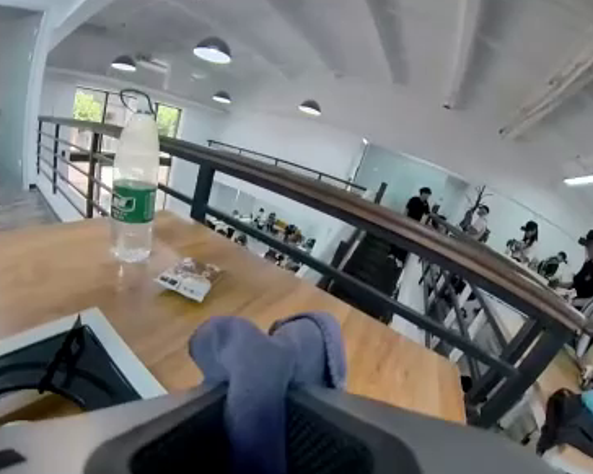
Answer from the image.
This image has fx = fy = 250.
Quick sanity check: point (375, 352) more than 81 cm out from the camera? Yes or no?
No
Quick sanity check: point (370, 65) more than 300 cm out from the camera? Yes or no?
Yes
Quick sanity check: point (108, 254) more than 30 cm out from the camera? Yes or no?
Yes
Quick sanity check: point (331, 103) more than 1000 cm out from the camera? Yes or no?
No
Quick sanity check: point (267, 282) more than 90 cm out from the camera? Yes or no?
No
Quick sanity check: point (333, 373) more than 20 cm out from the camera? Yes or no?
No
